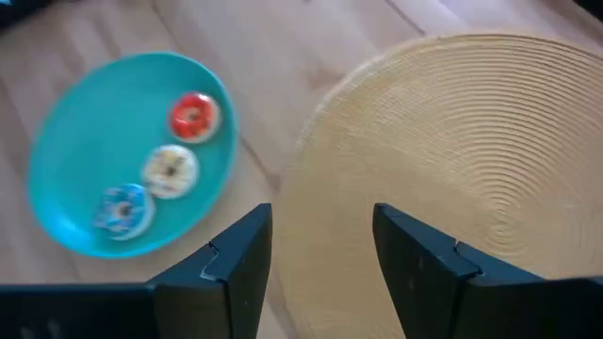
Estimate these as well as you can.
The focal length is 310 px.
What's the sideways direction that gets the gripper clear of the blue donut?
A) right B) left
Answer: A)
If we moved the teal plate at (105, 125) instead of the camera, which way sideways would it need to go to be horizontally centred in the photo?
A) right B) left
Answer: A)
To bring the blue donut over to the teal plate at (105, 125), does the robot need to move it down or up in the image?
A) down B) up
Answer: B)
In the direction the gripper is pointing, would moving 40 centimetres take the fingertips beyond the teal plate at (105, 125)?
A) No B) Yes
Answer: B)
